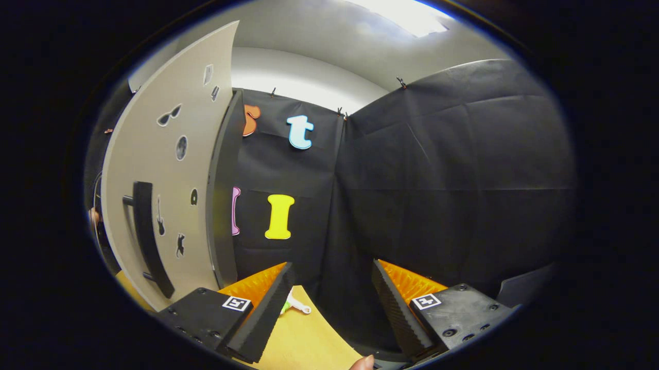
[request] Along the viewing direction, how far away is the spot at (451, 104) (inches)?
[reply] 18.8
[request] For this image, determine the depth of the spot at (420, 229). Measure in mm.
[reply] 592
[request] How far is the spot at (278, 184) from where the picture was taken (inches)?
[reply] 40.3
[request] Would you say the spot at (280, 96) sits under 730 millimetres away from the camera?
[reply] no
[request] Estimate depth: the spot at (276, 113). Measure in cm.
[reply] 98.2
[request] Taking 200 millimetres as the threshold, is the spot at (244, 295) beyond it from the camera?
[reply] no
